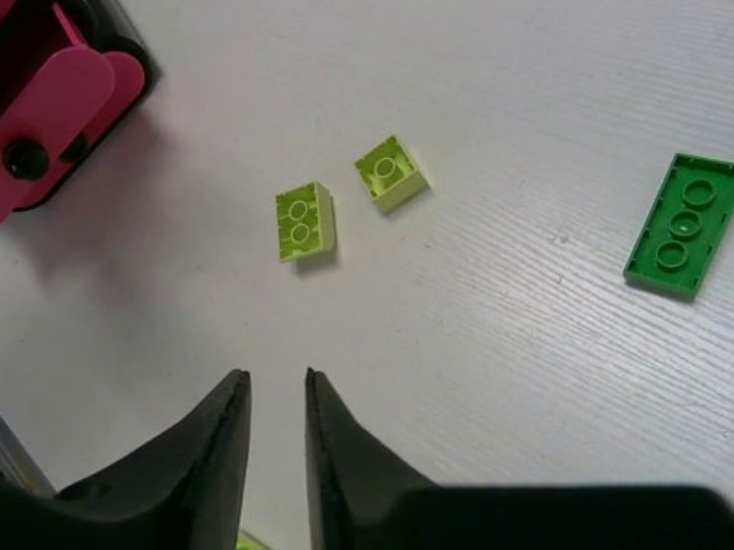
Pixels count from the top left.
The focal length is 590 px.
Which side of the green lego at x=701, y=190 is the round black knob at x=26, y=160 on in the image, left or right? Left
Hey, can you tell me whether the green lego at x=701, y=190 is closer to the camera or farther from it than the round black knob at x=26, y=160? Closer
